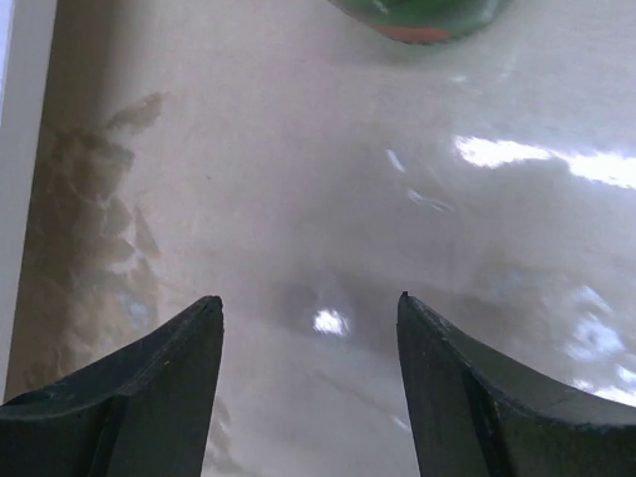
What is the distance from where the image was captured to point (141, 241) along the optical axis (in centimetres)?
22.2

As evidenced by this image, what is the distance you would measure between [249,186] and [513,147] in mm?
100

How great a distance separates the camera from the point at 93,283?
23.5cm

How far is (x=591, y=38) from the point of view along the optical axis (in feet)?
0.500

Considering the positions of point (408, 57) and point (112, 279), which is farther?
point (112, 279)

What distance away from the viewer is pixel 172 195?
0.702 feet

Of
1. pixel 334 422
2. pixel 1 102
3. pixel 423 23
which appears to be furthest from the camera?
pixel 334 422

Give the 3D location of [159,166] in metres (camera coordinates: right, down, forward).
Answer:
(-0.069, -0.031, 0.215)

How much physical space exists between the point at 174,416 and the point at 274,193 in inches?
4.41

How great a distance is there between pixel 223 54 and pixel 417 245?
0.108 m

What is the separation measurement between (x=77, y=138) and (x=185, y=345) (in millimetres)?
167

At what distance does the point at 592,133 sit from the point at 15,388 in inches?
11.66

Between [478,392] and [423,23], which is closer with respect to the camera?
[478,392]

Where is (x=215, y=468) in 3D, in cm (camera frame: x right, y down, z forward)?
(-4.6, 10.3, 21.8)

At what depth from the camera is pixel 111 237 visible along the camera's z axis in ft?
0.749

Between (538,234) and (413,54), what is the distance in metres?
0.074

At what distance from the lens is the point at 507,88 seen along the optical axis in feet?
0.532

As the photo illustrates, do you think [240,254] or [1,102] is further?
[240,254]

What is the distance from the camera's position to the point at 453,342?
0.104m

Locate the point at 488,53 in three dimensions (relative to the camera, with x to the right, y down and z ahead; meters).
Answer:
(0.056, -0.061, 0.163)

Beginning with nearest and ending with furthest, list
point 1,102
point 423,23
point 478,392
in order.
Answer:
point 478,392, point 423,23, point 1,102

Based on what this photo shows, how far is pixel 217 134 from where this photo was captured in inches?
7.99

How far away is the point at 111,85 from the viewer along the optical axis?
22.1 cm
